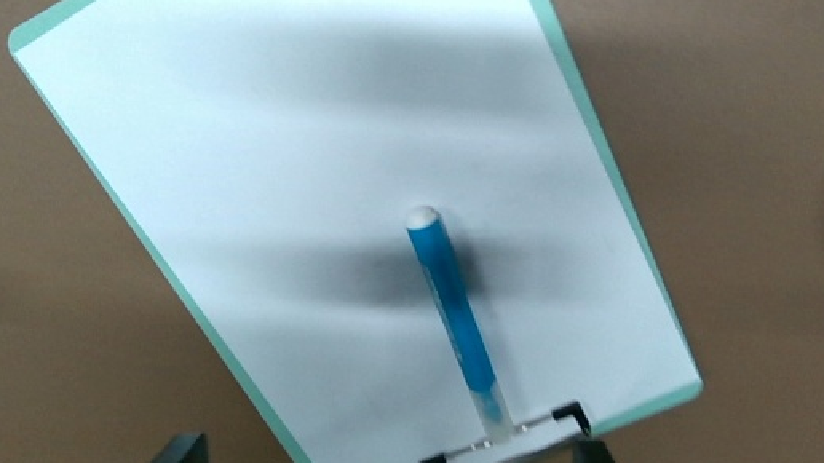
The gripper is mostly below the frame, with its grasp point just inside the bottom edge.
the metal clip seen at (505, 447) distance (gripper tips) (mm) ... 190
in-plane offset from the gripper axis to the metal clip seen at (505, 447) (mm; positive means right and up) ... (50, -79)
